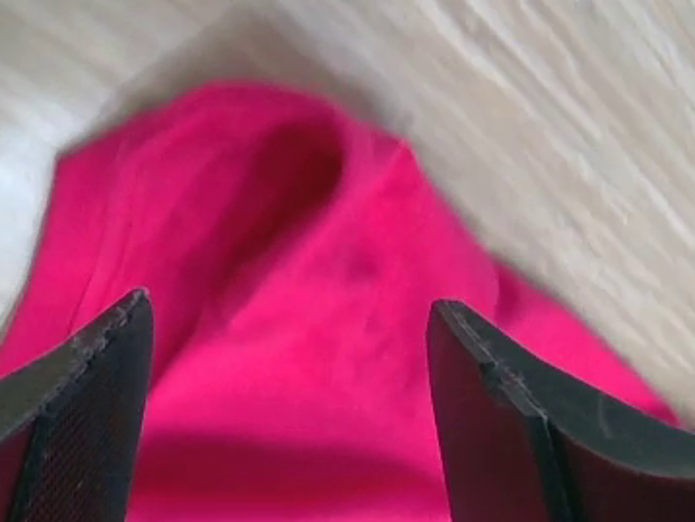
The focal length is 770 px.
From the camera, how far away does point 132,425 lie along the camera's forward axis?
12.9 cm

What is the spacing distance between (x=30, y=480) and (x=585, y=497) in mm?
56

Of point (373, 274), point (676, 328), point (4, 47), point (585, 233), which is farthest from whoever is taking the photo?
point (676, 328)

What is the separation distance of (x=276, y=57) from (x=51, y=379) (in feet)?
0.41

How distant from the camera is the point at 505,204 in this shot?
0.26m

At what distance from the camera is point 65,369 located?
0.10m

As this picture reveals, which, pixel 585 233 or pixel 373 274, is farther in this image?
pixel 585 233

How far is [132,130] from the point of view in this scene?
0.19m

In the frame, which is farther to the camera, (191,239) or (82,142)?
(191,239)

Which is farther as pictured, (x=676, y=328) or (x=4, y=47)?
(x=676, y=328)

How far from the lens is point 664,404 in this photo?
359 millimetres

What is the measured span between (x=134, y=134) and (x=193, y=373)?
0.269 ft

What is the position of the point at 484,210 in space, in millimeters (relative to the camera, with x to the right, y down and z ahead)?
(45, -17, 255)

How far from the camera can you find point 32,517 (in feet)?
0.27

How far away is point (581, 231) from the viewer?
0.911 feet

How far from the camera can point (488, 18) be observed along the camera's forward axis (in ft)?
0.71

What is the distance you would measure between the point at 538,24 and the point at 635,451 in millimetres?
175

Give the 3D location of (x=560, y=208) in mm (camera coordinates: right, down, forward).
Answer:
(74, -18, 267)

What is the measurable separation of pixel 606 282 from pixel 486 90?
10.7 centimetres

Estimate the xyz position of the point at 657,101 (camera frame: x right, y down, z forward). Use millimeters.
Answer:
(104, -54, 257)

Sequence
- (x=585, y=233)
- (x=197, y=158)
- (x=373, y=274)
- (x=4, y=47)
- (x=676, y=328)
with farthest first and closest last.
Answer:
(x=676, y=328), (x=585, y=233), (x=373, y=274), (x=197, y=158), (x=4, y=47)

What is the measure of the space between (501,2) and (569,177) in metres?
0.07

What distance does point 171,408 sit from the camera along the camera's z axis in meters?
0.25
